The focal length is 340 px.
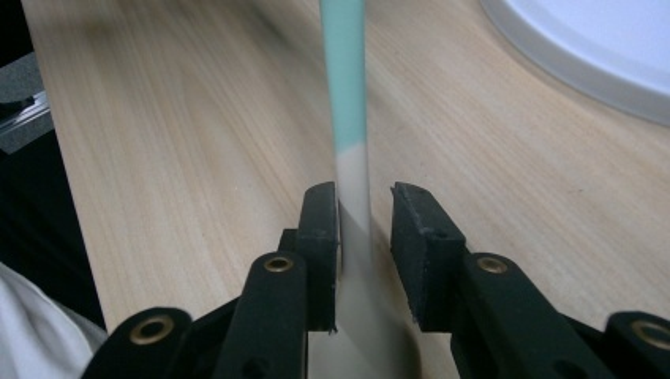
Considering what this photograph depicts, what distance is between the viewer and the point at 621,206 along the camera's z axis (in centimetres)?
11.2

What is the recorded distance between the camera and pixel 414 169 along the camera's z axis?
0.129 metres

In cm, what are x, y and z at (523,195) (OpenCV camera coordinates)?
(6.6, 0.2, 11.9)

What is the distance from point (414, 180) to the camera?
12.7 centimetres

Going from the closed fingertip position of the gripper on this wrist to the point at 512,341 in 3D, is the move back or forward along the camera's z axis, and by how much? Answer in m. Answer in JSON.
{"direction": "back", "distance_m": 0.066}

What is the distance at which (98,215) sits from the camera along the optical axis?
141mm

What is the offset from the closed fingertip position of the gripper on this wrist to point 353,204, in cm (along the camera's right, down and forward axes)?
(-0.4, -0.4, -1.7)

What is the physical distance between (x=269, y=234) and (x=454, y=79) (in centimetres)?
9.8

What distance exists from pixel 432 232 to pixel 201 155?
0.361 feet

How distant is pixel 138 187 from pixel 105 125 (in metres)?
0.043

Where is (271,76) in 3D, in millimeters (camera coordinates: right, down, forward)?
(-29, -53, 158)

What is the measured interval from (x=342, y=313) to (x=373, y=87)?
0.311 ft

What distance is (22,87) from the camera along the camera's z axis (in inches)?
45.06

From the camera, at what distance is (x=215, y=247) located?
12.8 cm

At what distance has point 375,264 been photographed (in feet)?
0.354

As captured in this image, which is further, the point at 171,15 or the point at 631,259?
the point at 171,15

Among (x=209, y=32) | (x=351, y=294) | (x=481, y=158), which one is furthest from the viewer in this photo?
(x=209, y=32)

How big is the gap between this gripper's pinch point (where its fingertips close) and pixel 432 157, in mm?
39

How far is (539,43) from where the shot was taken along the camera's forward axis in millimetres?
133

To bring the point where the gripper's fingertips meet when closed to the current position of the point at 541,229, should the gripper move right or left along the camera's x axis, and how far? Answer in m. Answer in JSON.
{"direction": "right", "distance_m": 0.060}

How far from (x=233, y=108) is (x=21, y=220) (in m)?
0.185

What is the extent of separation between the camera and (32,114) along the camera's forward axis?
44.04 inches

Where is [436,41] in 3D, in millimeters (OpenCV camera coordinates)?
(46, -66, 152)

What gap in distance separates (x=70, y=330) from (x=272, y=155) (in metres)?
0.145

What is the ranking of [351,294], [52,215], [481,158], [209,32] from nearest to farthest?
[351,294]
[481,158]
[209,32]
[52,215]

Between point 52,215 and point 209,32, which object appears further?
point 52,215
